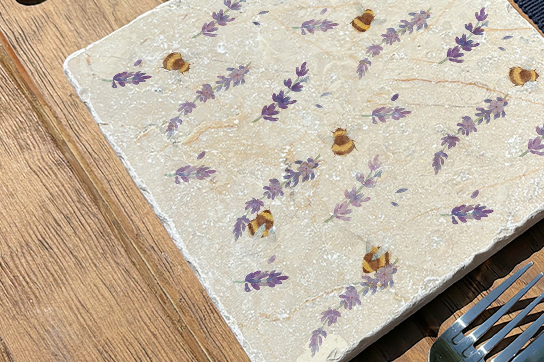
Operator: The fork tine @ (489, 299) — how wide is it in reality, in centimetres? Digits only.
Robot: 0.4
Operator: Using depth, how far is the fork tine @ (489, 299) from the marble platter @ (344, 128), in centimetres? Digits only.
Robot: 10.3
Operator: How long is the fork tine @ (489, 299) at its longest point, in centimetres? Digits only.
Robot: 4.5
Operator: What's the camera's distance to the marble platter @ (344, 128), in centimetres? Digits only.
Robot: 53.2
